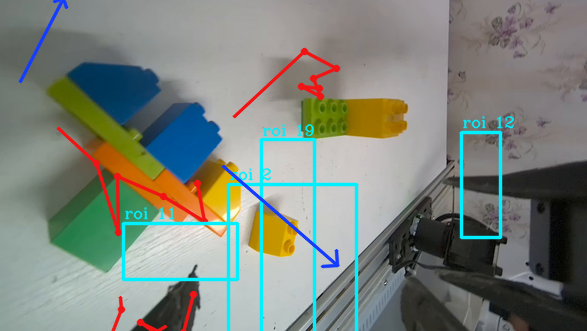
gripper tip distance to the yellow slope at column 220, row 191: 0.108 m.
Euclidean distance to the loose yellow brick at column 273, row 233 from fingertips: 0.149 m.
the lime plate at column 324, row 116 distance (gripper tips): 0.146 m.
